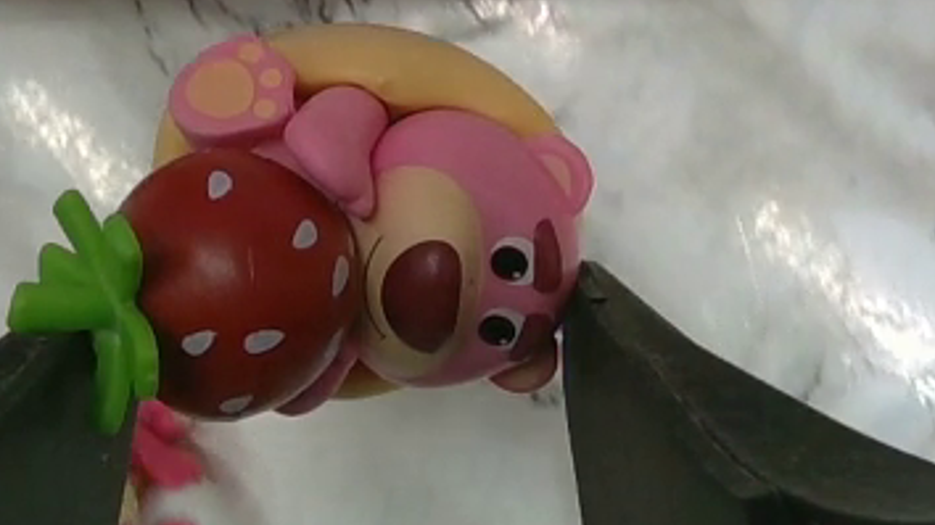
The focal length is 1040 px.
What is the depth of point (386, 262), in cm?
12.5
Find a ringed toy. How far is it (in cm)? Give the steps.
Location: (352, 220)
Edges: (70, 239), (586, 196)
Apparent size = sqrt((586 - 70)^2 + (239 - 196)^2) = 518 px
True size: about 6.5 cm
Depth = focal length * true size / apparent size = 1040 * 6.5 / 518 = 13.1 cm
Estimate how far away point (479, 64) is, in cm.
14.3
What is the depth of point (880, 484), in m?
0.072
